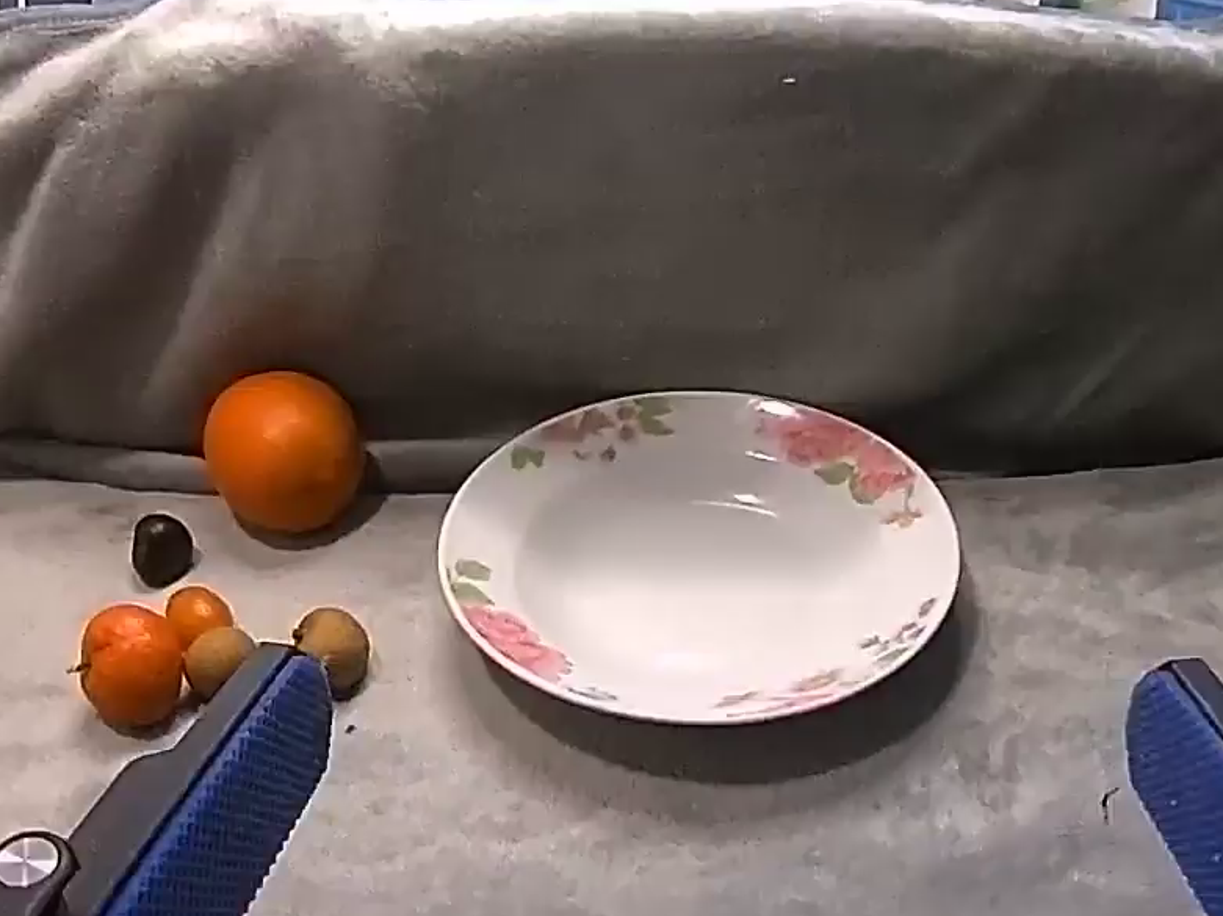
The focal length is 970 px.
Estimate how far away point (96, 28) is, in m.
0.332
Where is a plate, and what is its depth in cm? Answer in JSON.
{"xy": [692, 559], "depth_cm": 35.7}
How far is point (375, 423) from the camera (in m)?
0.397
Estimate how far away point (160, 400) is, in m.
0.379
